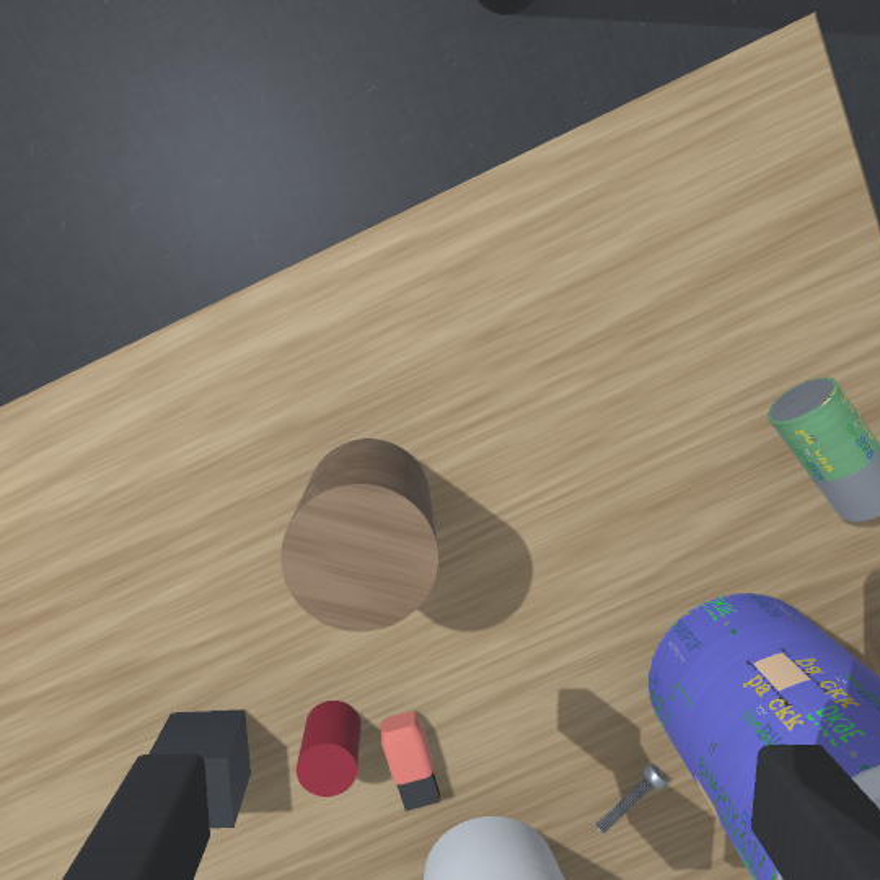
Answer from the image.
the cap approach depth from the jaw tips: 13.5 cm
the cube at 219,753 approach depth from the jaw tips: 13.4 cm
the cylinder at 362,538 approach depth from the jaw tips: 9.8 cm
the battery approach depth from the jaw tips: 14.0 cm
